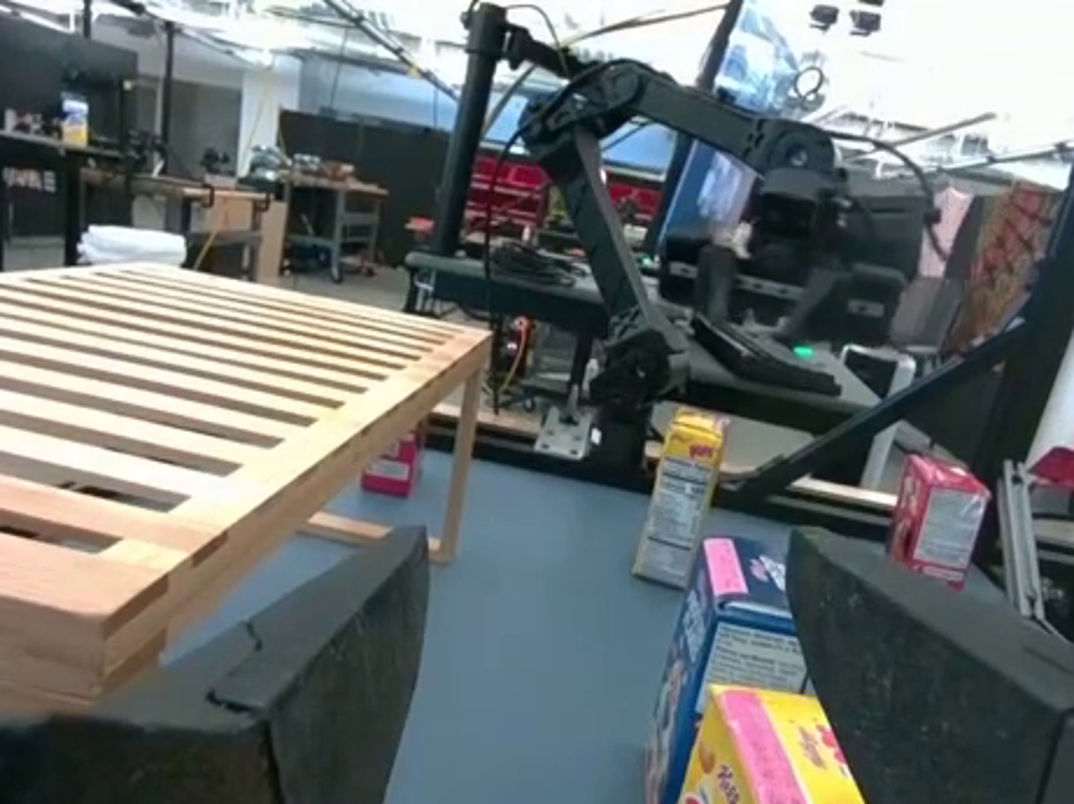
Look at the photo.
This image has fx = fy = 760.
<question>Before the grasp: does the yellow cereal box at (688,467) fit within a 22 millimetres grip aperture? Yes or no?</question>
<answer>no</answer>
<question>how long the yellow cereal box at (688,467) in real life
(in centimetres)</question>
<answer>Around 13.2 centimetres, longest side.</answer>
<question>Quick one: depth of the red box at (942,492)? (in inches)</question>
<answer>I'd estimate 20.9 inches.</answer>
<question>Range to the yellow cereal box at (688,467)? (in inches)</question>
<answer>21.7 inches.</answer>
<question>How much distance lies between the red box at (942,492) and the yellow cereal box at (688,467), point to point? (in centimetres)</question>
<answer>About 17.9 centimetres.</answer>
